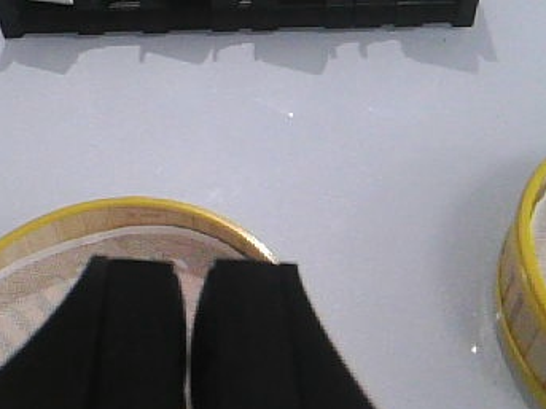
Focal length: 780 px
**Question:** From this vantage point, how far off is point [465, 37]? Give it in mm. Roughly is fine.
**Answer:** 652 mm

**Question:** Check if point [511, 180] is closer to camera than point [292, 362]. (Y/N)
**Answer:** N

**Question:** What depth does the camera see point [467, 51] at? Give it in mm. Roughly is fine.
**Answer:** 641 mm

